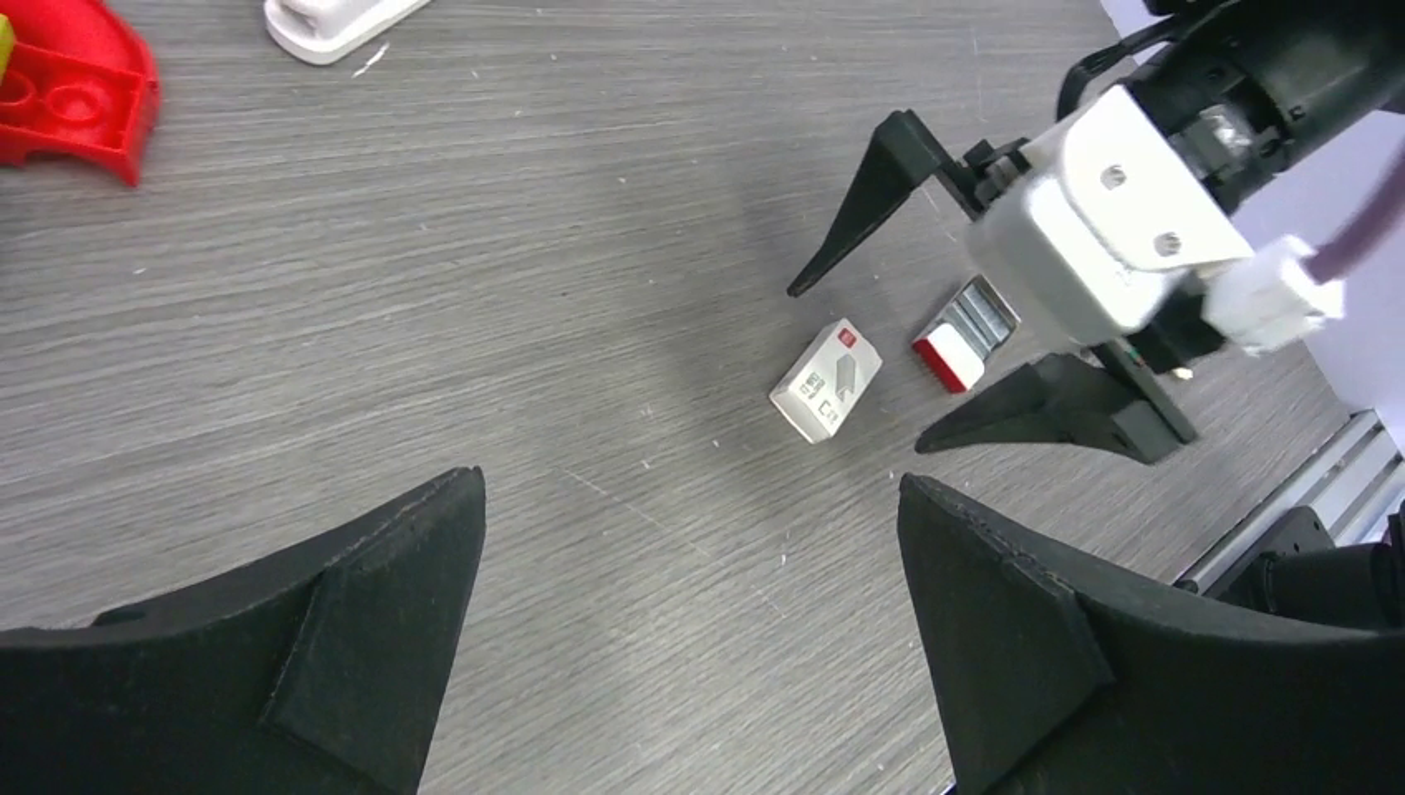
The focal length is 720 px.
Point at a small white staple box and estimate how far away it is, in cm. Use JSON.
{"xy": [817, 393], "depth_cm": 32.0}
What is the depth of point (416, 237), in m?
0.276
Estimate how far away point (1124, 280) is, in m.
0.158
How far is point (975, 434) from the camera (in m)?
0.295
